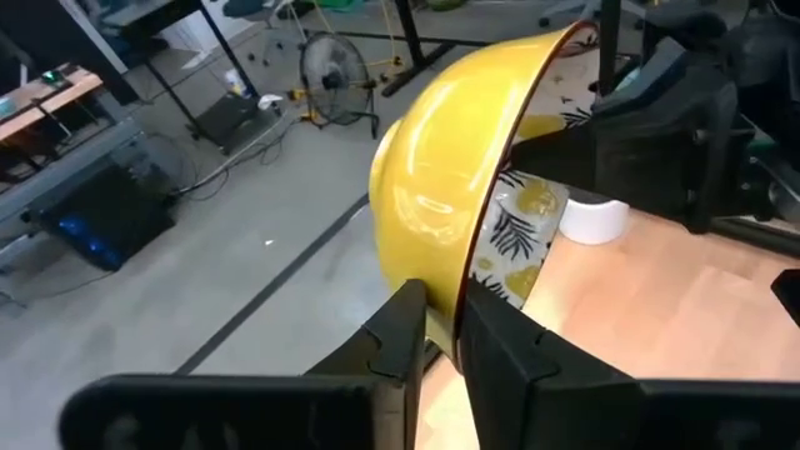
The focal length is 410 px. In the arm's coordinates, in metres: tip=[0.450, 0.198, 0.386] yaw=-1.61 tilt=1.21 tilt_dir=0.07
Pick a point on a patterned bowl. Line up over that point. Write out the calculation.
Patterned bowl: at (468, 214)
Going straight down, the gripper lands at: (440, 299)
Gap right in the image ≈ 0.012 m
Gap up in the image ≈ 0.002 m
Image right, in the arm's axes = (cos(yaw), sin(yaw)) = (cos(-1.61), sin(-1.61)) = (-0.039, -0.999)
Image up, in the arm's axes = (-sin(yaw), cos(yaw)) = (0.999, -0.039)
Move = gap right * image right + gap up * image up = 0.012 * (-0.039, -0.999) + 0.002 * (0.999, -0.039) = (0.002, -0.012) m
Goal = tip + move = (0.450, 0.198) + (0.002, -0.012) = (0.452, 0.186) m
Distance to move = sqrt(0.002^2 + (-0.012)^2) = 0.012 m
Lined up before moving (within 0.02 m)? 0.012 < 0.02, so yes
